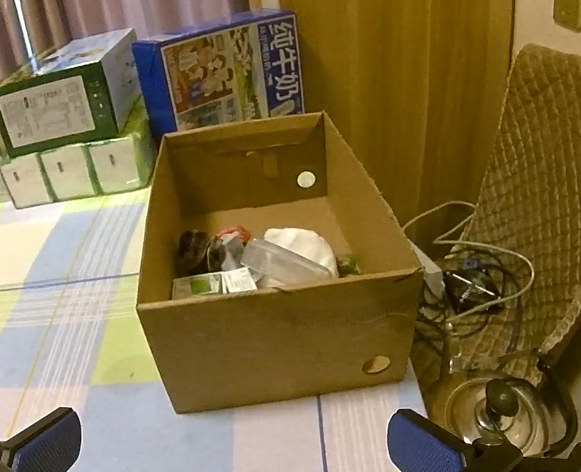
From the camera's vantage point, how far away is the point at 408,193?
1105mm

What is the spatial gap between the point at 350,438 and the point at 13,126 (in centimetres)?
67.5

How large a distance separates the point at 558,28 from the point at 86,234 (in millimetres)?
924

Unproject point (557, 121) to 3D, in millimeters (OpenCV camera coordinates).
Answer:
(481, -217, 736)

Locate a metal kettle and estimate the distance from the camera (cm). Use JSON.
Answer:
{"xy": [501, 412], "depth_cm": 49.8}

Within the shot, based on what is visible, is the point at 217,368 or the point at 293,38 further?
the point at 293,38

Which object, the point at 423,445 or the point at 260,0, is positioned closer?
the point at 423,445

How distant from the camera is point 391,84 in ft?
3.108

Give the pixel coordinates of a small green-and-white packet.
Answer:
(214,283)

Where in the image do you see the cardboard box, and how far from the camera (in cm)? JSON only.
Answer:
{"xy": [274, 343], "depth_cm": 36.1}

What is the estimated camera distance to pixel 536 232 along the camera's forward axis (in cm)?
81.5

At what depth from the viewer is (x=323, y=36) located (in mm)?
873

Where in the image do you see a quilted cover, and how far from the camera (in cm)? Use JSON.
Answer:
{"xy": [570, 191], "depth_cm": 71.3}

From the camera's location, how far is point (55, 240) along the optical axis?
25.68 inches

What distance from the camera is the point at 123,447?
0.366m

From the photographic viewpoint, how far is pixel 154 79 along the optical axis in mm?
699

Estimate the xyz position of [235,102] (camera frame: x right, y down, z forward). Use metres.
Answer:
(-0.089, -0.229, 0.783)

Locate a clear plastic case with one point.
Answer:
(283, 261)

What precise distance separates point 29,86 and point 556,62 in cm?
88.6

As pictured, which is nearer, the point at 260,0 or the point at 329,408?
the point at 329,408

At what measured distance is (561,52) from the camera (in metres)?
0.714

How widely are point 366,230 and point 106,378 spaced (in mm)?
311
